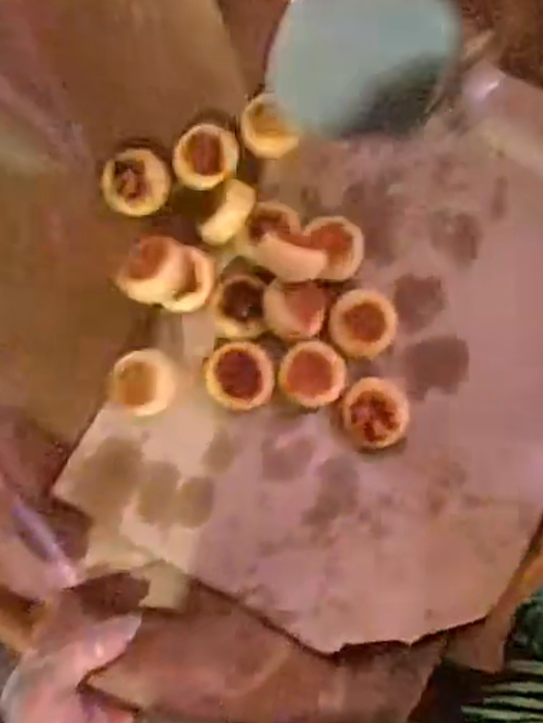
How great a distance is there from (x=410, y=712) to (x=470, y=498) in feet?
0.405

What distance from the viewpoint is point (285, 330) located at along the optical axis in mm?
497

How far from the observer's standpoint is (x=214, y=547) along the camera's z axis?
50.5cm

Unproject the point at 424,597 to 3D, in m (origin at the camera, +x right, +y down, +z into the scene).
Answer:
(0.092, 0.140, 0.501)

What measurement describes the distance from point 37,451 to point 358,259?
9.20 inches

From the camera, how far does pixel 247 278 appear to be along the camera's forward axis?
0.497m

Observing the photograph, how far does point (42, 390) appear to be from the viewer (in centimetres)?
53.6

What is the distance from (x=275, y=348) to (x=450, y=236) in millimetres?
130

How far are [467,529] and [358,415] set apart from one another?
9.8 cm

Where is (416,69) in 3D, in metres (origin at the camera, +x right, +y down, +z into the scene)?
(0.076, -0.154, 0.413)

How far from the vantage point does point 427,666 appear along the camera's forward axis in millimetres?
474

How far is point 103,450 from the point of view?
1.656ft

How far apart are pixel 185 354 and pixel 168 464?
0.067 meters

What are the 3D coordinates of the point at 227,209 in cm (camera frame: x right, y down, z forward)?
(-2.7, -9.2, 48.7)

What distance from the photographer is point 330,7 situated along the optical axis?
0.395m

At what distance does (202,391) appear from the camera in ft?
1.659

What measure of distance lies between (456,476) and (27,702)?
27.3cm

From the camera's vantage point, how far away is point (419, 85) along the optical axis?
0.419m
